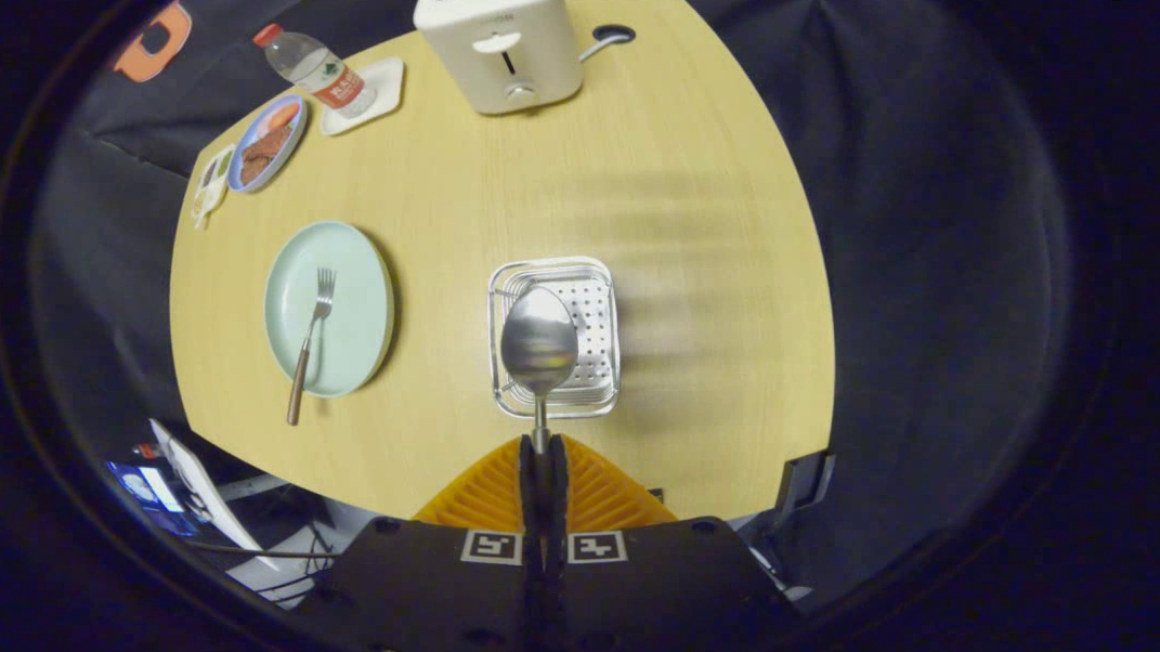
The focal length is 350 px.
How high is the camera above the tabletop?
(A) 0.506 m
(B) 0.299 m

B

